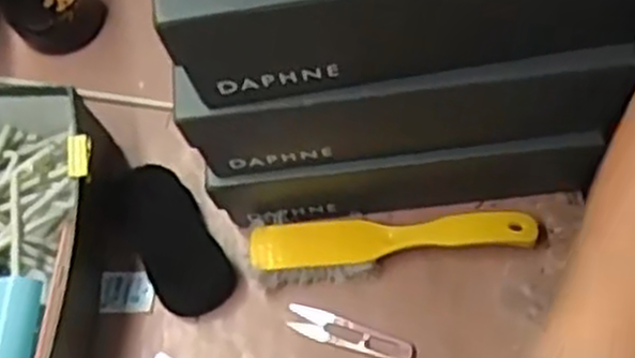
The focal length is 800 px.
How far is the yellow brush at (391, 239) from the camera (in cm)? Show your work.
Edges: (248, 252), (540, 225)
Actual span parallel to the image plane ≈ 23.7 cm
Apparent span = sqrt((540 - 248)^2 + (252 - 225)^2) = 293 px
Depth = focal length * actual span / apparent span = 800 * 23.7 / 293 = 64.7 cm
